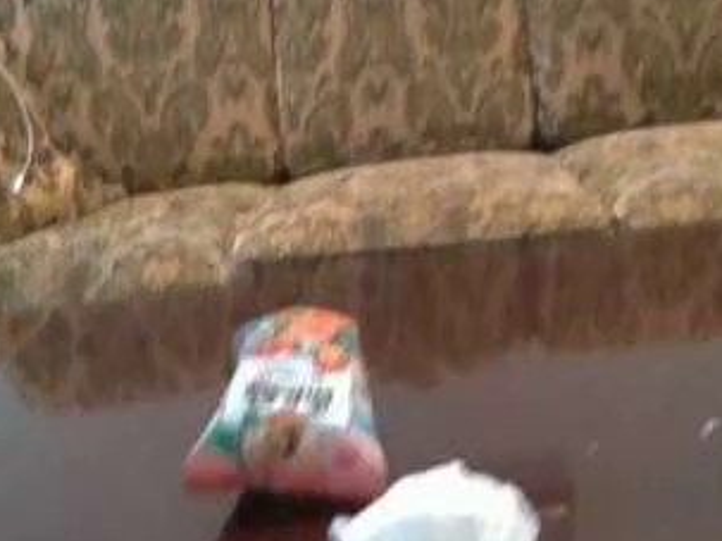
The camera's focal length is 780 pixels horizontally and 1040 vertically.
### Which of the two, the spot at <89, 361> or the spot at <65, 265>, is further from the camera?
the spot at <65, 265>

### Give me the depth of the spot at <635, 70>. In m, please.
1.56m

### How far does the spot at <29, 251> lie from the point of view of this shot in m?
1.22m

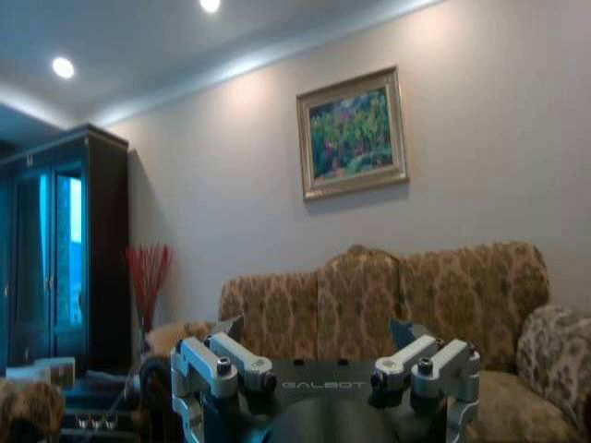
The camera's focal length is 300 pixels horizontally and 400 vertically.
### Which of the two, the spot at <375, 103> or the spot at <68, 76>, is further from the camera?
the spot at <68, 76>

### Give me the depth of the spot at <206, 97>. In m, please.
2.79m

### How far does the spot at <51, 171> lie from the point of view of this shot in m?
2.82m

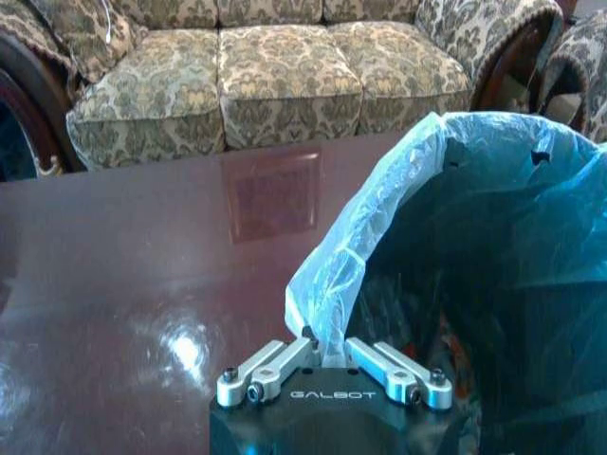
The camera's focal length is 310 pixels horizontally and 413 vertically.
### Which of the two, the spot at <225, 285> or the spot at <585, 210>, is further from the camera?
the spot at <225, 285>

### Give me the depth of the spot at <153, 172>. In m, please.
0.77m

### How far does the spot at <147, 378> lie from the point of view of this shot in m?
0.46m

